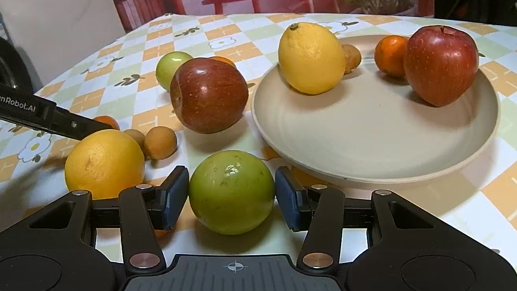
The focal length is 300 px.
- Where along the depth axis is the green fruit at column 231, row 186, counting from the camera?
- 12.6 cm.
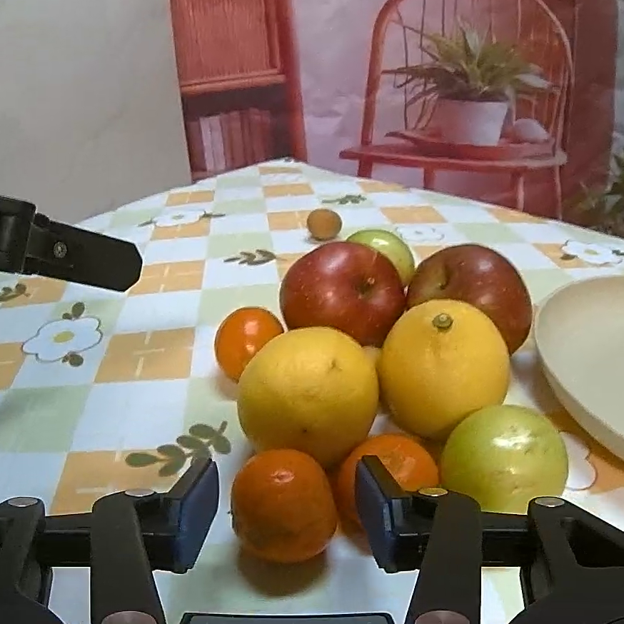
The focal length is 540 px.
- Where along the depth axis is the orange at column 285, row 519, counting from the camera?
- 13.6 cm.
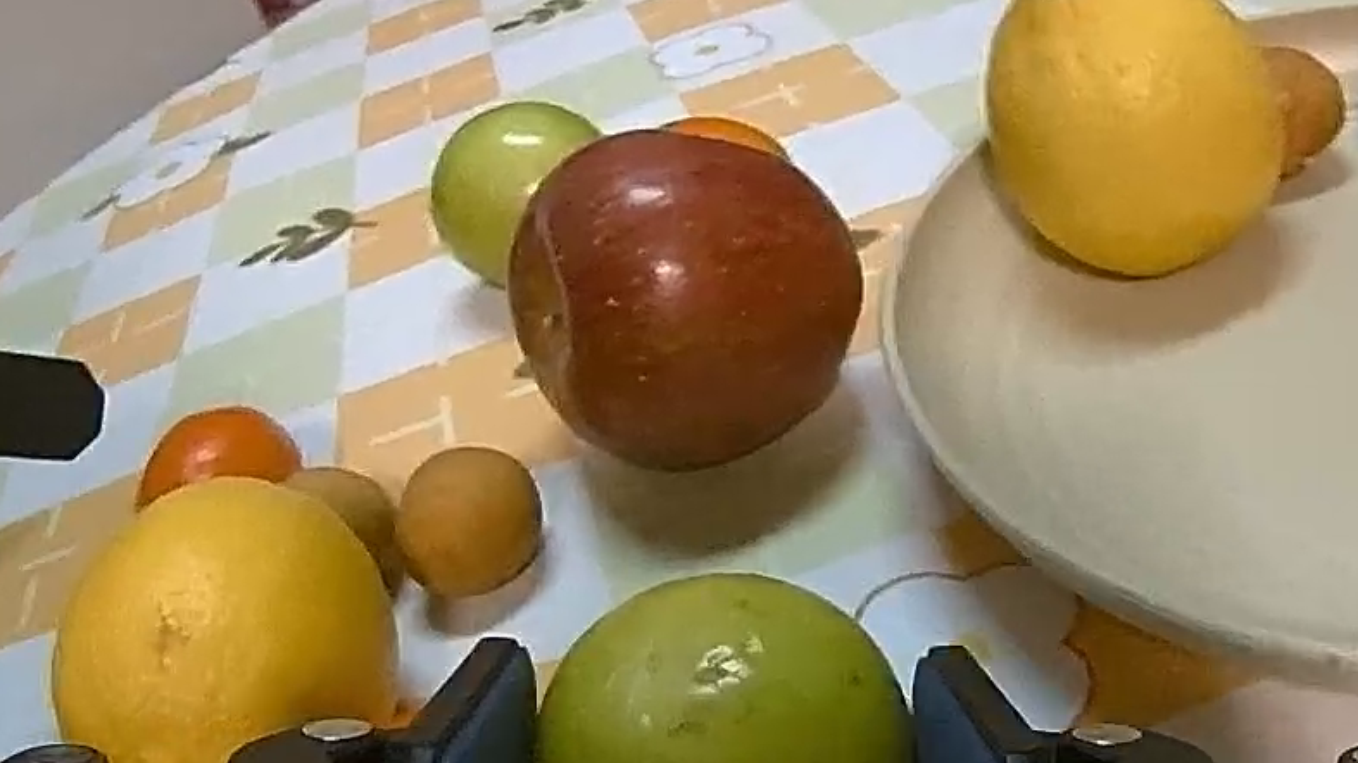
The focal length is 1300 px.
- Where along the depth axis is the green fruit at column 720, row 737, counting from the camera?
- 12.5 cm.
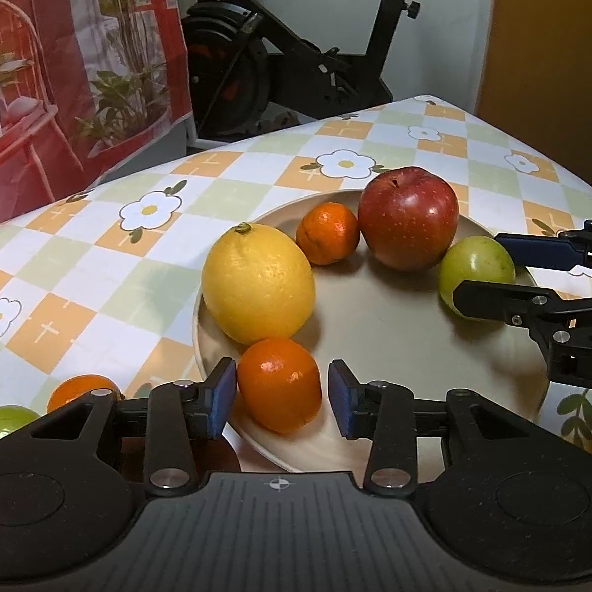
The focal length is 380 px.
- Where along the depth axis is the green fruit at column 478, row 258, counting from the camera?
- 18.0 cm.
